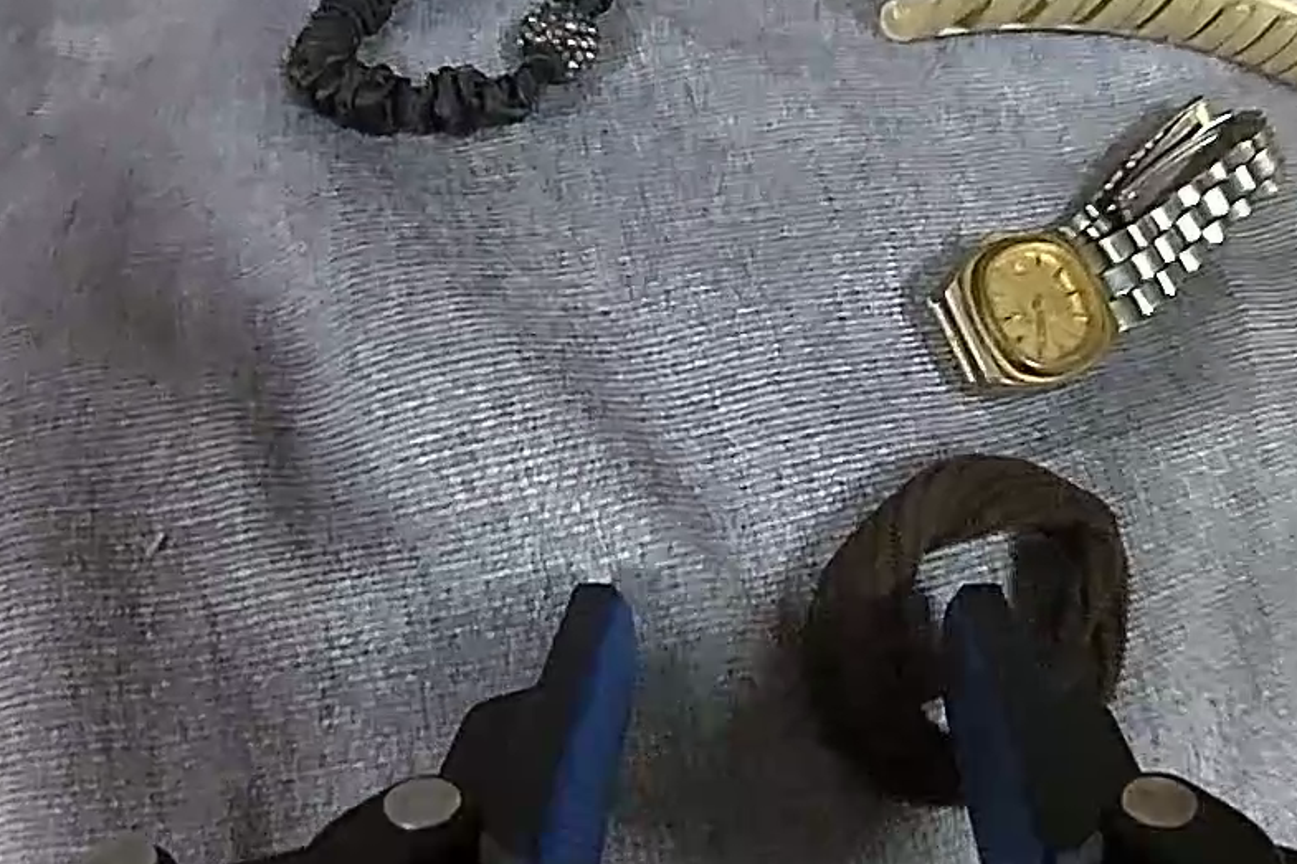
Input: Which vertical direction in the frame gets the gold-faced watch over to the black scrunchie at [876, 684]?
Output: down
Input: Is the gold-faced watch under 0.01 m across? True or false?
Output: false
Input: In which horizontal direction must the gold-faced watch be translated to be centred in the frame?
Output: left
